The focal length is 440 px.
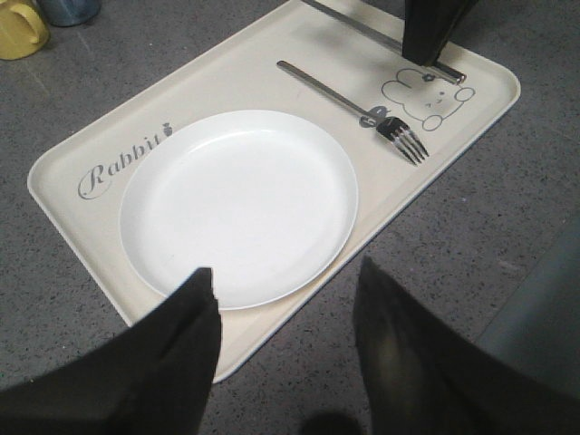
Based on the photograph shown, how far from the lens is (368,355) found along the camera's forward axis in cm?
10.8

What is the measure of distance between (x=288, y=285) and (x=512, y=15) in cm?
37.2

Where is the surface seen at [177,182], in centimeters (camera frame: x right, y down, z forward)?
(-9.7, -1.3, 37.8)

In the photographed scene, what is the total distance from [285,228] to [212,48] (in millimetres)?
234

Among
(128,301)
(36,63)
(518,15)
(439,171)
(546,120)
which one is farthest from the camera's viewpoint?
(36,63)

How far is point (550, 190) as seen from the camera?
340mm

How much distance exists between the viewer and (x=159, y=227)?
1.162 ft

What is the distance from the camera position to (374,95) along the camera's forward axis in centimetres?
41.7

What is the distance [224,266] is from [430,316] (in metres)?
0.252

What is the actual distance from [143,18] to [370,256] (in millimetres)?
410

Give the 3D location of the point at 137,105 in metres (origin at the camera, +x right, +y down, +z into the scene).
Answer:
(-0.150, -0.090, 0.437)

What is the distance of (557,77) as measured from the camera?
40.5 cm

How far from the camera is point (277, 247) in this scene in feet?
1.091

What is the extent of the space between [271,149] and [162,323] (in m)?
0.310

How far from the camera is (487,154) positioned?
36.6 centimetres

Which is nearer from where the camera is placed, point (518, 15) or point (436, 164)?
point (436, 164)

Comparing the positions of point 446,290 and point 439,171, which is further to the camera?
point 439,171

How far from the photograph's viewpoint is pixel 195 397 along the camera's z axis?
9.4cm

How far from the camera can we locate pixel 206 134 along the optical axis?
39.6 centimetres

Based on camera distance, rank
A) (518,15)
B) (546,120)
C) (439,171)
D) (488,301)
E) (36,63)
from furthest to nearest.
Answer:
1. (36,63)
2. (518,15)
3. (546,120)
4. (439,171)
5. (488,301)

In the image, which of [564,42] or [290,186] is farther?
[564,42]

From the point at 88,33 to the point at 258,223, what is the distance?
35.9cm

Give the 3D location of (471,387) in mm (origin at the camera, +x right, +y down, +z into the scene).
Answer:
(28, 29, 69)
